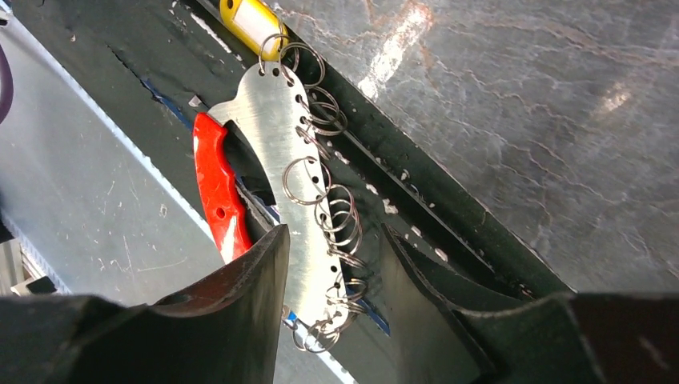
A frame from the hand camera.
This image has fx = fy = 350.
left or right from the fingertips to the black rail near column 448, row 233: right
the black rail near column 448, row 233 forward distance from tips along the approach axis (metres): 0.010
